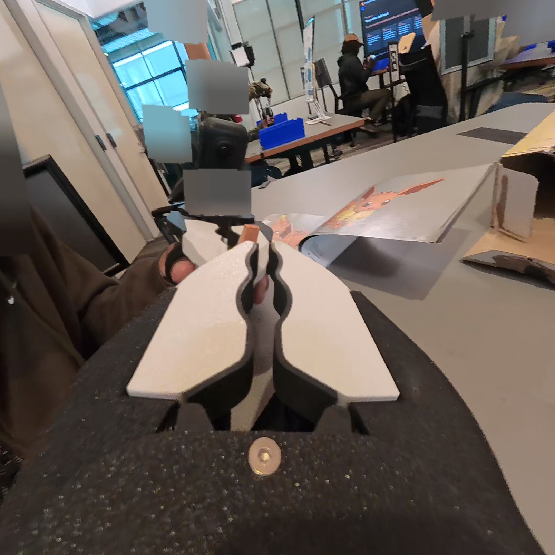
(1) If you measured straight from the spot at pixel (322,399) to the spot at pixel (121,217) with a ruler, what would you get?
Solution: around 330.8 cm
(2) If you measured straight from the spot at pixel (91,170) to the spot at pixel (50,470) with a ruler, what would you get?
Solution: around 325.4 cm
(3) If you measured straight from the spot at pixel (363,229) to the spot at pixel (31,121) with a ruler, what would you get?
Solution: around 288.9 cm
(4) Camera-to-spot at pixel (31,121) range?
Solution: around 199.6 cm
